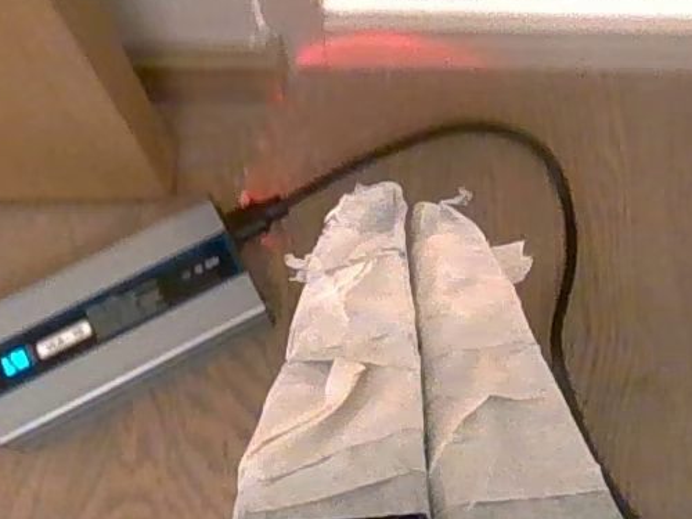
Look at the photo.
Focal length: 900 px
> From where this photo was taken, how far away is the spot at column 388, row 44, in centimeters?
73.5
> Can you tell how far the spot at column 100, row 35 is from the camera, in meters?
0.537
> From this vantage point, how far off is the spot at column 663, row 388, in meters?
0.673
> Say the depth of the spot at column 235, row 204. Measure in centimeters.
73.5
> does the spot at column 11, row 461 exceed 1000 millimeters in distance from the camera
No.
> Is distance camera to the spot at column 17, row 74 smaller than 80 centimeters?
Yes.
